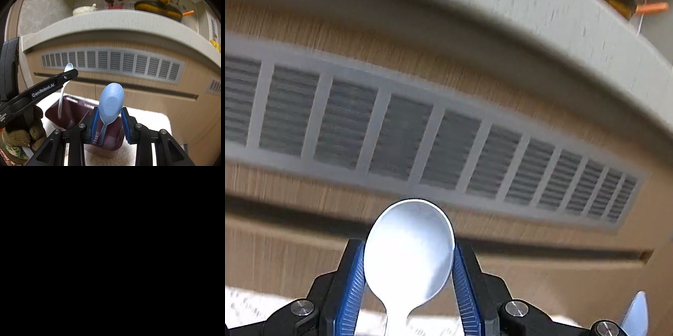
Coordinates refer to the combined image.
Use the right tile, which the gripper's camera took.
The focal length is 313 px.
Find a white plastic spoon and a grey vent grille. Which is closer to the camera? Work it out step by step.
White plastic spoon: at (407, 254), depth ≈ 12.8 cm
Grey vent grille: at (331, 122), depth ≈ 18.7 cm
Depths: 12.8 < 18.7
Closer to the camera: white plastic spoon
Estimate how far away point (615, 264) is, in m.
0.341
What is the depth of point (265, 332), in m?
0.064
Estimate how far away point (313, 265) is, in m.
0.230
